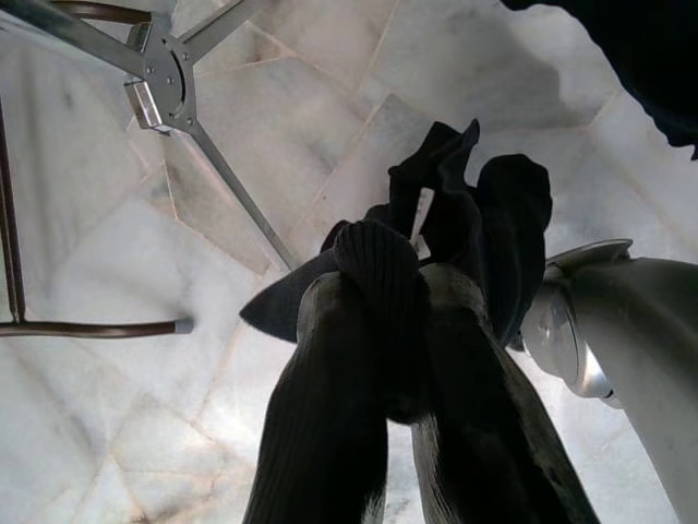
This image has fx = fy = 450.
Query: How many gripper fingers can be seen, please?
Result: Two gripper fingers
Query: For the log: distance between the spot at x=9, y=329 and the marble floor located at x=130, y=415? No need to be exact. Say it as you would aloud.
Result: Twenty-five centimetres
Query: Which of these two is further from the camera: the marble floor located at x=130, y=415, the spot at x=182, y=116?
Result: The marble floor located at x=130, y=415
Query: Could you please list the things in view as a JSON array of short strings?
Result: ["dark gripper fingers", "crumpled black cloth", "marble floor", "metal stand legs", "brown metal tube frame", "grey curved object with a shiny part", "black fabric at the top right corner"]
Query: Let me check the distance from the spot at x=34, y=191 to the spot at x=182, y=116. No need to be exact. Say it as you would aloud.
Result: Sixty-one centimetres
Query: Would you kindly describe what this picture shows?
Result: Two dark gripper fingers hold a crumpled black cloth above a pale marble floor, with metal legs and a brown tube frame on the left and a grey curved object on the right.
